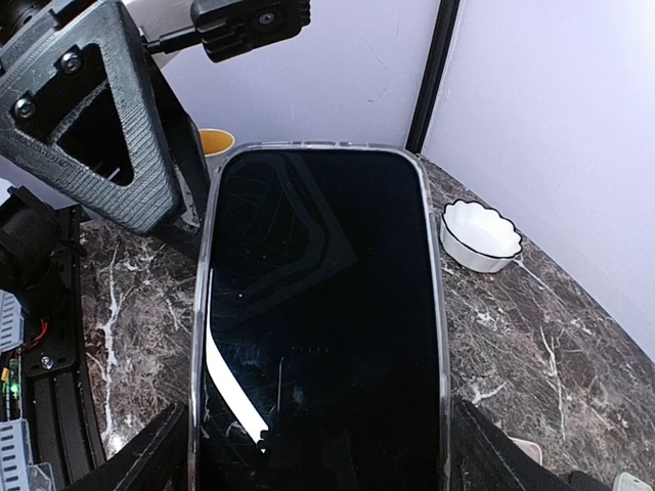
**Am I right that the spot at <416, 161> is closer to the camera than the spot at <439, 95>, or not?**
Yes

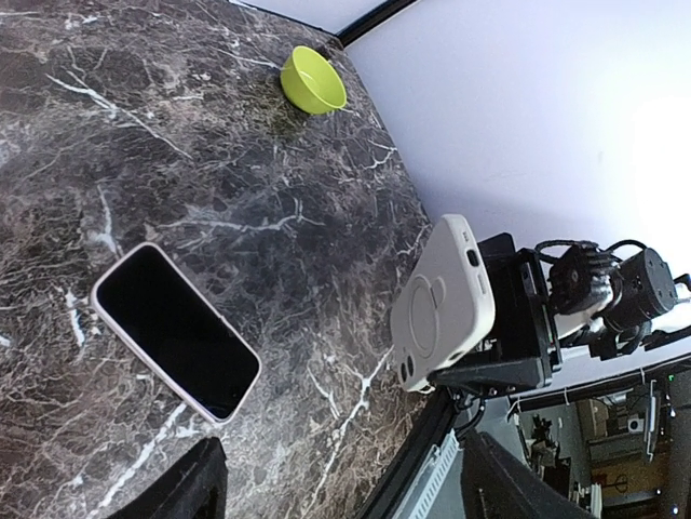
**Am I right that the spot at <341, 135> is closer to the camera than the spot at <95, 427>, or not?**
No

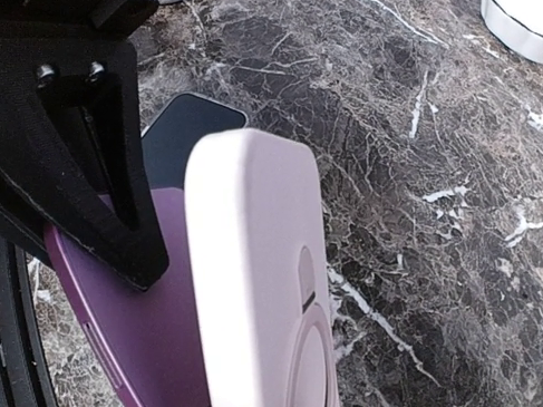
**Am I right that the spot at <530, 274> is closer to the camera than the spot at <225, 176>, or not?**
No

